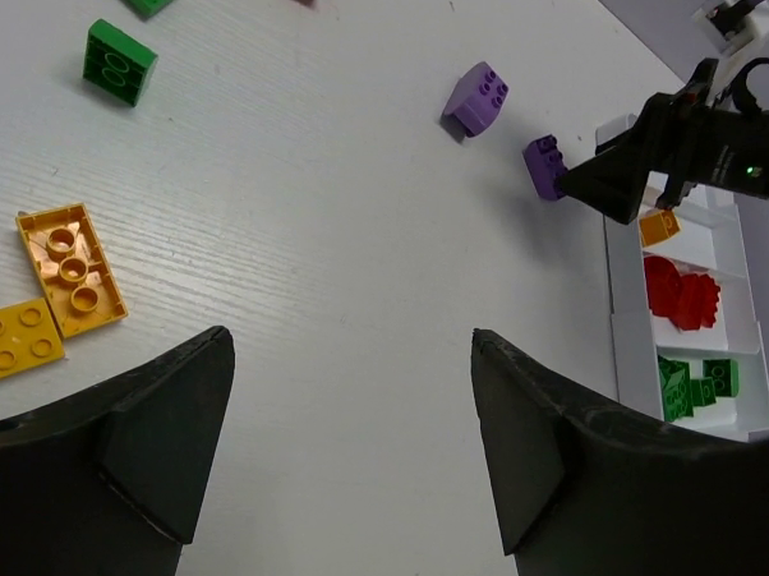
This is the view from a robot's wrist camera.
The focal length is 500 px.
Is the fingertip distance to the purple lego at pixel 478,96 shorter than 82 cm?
Yes.

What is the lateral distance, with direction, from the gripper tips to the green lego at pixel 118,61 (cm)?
Left by 13.3 cm.

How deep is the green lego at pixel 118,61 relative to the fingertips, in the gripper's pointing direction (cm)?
18.2 cm.

